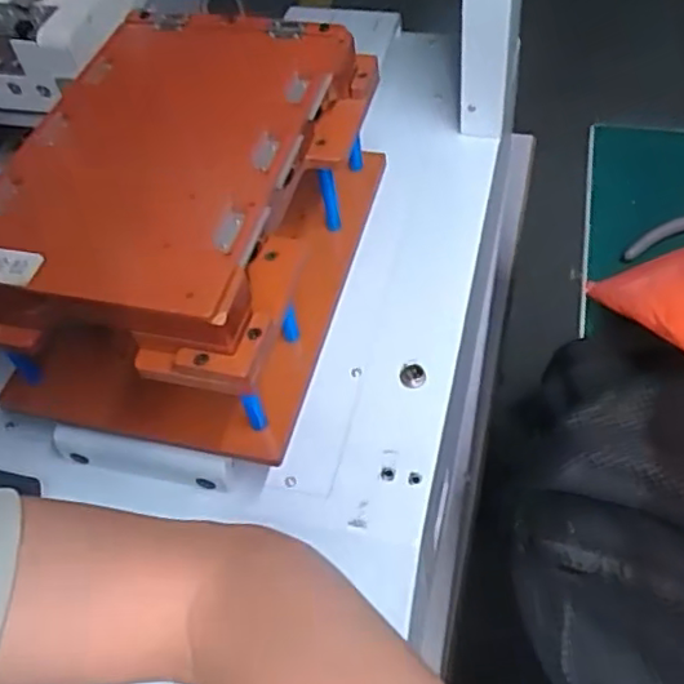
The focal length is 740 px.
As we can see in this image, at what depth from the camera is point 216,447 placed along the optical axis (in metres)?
0.45

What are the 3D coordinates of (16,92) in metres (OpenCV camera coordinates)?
(-0.248, -0.191, 0.565)

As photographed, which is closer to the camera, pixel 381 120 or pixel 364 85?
pixel 364 85

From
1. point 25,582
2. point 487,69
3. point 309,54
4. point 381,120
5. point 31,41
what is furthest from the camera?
point 381,120

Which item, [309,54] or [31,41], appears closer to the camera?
[309,54]

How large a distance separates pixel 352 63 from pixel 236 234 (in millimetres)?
181

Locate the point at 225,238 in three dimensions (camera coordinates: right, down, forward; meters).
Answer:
(-0.059, -0.053, 0.380)

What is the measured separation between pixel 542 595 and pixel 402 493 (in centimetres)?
10.6

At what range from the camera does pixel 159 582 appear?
0.30m

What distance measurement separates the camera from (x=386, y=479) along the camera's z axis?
48.1 centimetres

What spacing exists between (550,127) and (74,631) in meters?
1.64

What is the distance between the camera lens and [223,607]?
0.30 meters

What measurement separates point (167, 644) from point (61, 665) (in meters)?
0.04

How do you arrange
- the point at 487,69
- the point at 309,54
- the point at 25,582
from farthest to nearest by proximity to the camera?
the point at 487,69 > the point at 309,54 > the point at 25,582

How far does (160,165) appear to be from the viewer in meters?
0.44

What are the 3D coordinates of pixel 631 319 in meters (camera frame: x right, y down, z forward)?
(0.186, -0.015, 0.472)

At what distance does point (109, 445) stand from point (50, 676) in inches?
7.92

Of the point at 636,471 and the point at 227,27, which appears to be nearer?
the point at 636,471

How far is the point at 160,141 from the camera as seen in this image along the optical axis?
448mm

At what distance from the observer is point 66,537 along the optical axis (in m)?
0.31

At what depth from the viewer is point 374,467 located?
0.49 meters

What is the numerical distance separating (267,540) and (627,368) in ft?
0.81

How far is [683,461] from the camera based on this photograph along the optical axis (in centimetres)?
40.5
